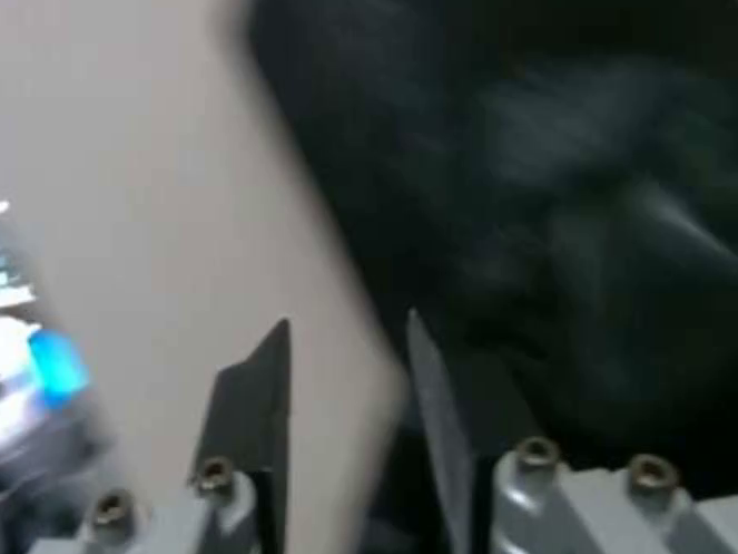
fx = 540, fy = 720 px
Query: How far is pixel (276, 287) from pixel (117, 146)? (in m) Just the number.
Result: 0.223
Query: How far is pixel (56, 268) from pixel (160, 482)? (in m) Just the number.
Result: 0.258
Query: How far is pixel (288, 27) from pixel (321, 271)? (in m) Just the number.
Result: 0.184
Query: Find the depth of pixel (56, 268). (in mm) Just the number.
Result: 677
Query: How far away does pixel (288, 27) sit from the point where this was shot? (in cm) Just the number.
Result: 46.7
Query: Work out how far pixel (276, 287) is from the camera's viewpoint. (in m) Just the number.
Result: 0.582
